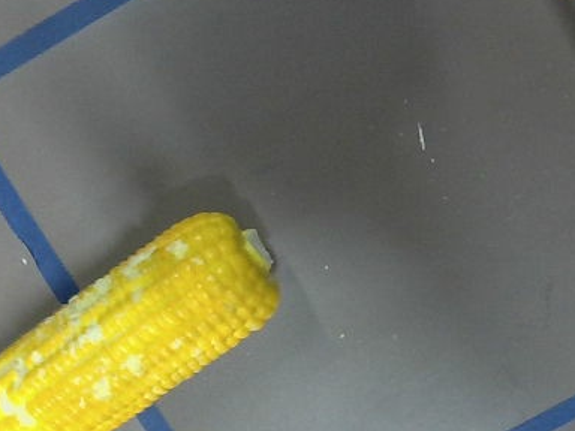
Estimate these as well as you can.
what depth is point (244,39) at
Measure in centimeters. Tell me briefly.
It's 26.8 centimetres away.
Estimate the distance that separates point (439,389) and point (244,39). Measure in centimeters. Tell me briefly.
The distance is about 16.2 centimetres.
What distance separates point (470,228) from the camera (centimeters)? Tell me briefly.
Point (470,228) sits about 27.7 centimetres away.
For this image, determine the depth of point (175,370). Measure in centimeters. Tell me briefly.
Its depth is about 23.9 centimetres.
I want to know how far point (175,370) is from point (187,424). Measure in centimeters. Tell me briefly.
My estimate is 6.2 centimetres.
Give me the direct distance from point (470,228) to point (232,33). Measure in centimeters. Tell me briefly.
I'd say 12.0 centimetres.
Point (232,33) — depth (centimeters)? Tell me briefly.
Maybe 26.8 centimetres.
